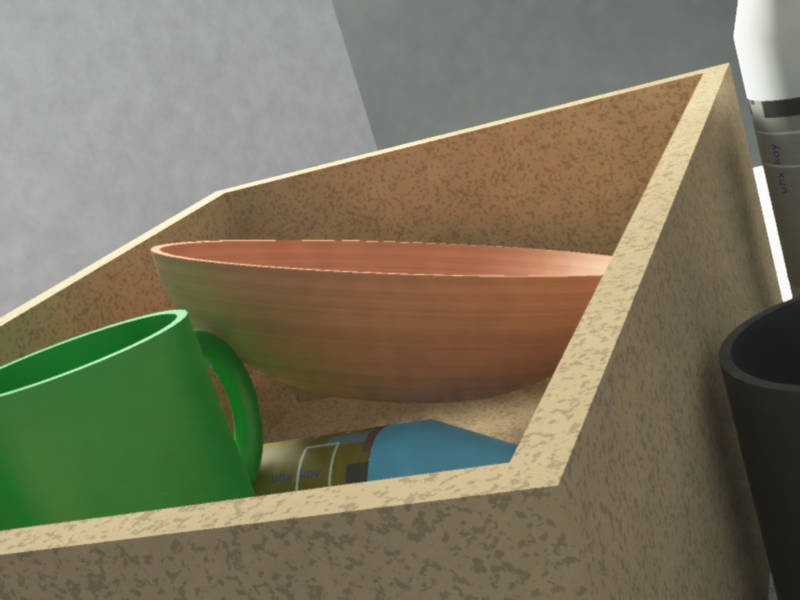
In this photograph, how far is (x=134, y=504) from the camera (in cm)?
32.5

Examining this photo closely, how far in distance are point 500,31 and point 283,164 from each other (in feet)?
9.765

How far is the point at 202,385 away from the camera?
347mm

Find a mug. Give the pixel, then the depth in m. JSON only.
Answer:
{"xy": [125, 424], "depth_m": 0.323}

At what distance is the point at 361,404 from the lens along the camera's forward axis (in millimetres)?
600

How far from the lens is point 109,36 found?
3.352 meters

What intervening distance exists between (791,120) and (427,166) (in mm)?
184

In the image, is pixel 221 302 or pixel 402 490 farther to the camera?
pixel 221 302

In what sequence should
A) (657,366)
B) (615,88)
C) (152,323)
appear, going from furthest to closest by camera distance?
(615,88), (152,323), (657,366)

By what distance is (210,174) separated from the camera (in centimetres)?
358.5

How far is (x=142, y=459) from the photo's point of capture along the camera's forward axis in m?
0.326

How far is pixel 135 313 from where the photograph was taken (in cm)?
51.6

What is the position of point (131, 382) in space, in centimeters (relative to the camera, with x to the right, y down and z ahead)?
(-7.3, 2.2, 32.5)

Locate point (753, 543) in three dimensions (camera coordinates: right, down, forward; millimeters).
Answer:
(100, 69, 339)

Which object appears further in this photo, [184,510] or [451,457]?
[451,457]

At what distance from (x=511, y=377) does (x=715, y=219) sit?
0.084m

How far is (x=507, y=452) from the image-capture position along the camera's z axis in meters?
0.392

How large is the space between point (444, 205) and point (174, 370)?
25.6 centimetres
